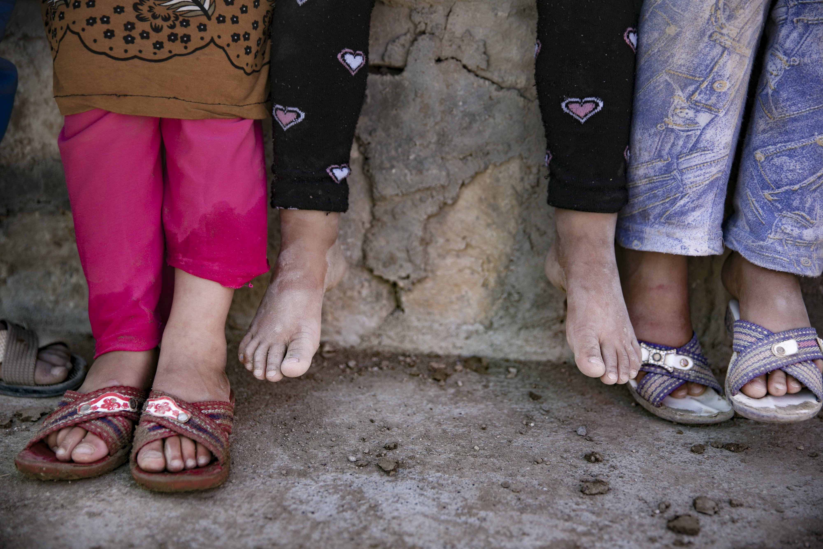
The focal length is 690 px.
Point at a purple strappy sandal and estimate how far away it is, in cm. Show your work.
Pixel: (675, 376)
Edge pixels: (641, 357), (727, 419)
Apparent size = √((727 − 641)² + (419 − 357)²) = 106 px
Real size ≈ 10.8 cm
Depth = focal length × real size ÷ apparent size = 690 × 10.8 ÷ 106 = 70.3 cm
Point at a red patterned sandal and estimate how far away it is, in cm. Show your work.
Pixel: (93, 419)
Edge pixels: (24, 473), (144, 394)
Apparent size = √((144 − 24)² + (473 − 394)²) = 144 px
Real size ≈ 12.6 cm
Depth = focal length × real size ÷ apparent size = 690 × 12.6 ÷ 144 = 60.4 cm
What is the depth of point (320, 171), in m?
0.687
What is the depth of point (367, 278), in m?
0.840
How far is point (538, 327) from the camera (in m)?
0.837
